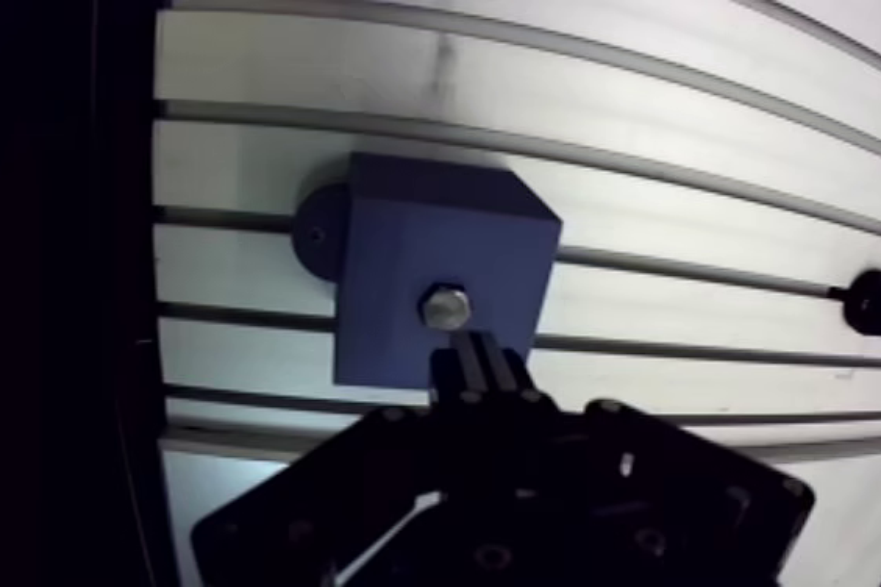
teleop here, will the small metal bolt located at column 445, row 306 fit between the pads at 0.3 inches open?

No

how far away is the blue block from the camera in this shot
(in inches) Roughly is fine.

About 8 inches

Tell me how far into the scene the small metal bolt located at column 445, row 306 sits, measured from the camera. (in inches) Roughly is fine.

About 8 inches

